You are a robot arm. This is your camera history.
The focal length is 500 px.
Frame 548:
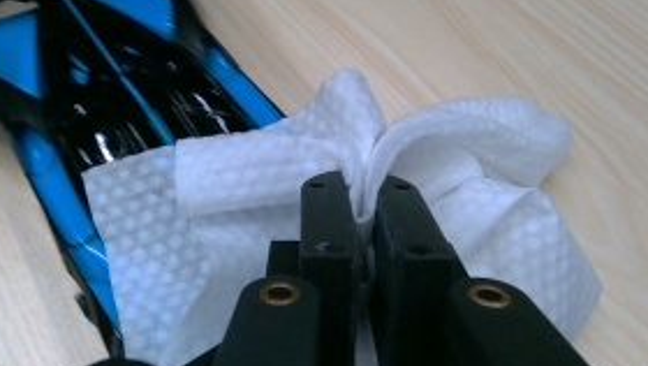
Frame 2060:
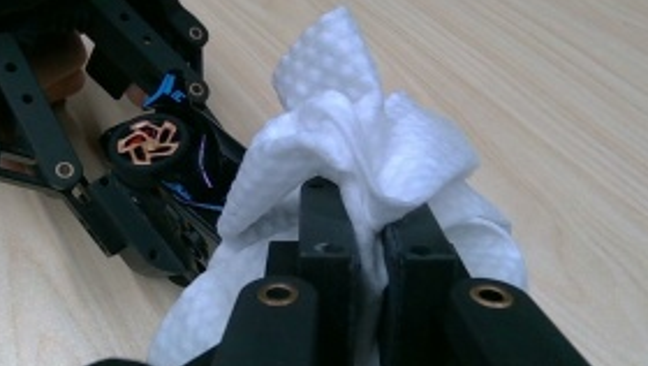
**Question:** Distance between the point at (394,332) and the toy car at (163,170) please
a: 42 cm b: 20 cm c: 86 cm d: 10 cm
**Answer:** d

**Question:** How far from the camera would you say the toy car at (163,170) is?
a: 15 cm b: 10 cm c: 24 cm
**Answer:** a

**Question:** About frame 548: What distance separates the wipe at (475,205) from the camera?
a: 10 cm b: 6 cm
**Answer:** a

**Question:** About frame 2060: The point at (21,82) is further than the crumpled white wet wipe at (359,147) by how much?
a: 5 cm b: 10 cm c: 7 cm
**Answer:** a

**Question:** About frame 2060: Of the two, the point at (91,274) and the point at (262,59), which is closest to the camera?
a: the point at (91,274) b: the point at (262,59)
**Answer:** a

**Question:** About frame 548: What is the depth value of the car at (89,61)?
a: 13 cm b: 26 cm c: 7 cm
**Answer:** a

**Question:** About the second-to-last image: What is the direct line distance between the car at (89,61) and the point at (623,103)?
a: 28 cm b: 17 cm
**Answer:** b

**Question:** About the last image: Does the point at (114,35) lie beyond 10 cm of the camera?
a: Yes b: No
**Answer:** a

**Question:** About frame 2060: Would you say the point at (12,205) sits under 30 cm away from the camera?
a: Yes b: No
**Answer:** a

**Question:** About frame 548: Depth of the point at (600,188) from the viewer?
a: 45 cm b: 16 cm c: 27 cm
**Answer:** b

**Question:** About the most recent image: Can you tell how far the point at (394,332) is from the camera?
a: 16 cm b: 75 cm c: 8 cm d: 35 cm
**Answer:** c

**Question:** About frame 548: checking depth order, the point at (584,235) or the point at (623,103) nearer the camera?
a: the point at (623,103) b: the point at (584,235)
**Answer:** b

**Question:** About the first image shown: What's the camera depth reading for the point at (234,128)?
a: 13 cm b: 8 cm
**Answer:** a

